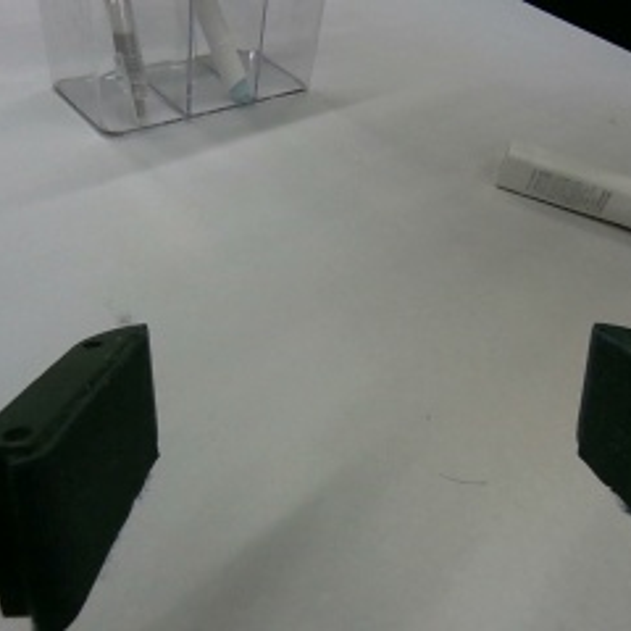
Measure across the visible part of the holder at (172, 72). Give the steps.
Physical size ~ 13.2 cm
Edge pixels: (51, 68), (311, 68)
Size in pixels = 311 - 51 = 260 px
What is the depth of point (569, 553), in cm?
15.9
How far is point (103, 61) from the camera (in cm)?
23.6
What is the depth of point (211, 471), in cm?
15.6
